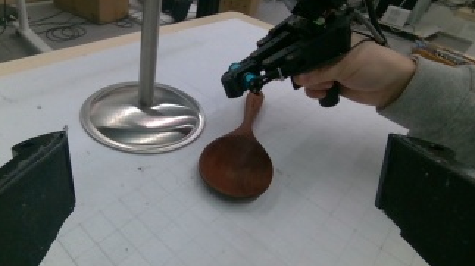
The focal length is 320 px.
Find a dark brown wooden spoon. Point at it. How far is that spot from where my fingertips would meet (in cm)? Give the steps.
Where the fingertips would meet: at (220, 149), depth ≈ 11.4 cm
Dark brown wooden spoon: at (234, 160), depth ≈ 31.9 cm
Ahead = object depth - fingertip depth = 31.9 - 11.4 = 20.5 cm
Right of the fingertips ≈ 3.2 cm
Down from the fingertips ≈ 2.5 cm
Distance = √(ahead² + right² + down²) = √(20.5² + 3.2² + 2.5²) = 20.9 cm
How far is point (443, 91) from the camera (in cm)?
30.7
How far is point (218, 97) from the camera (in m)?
0.449
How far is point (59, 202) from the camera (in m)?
0.081
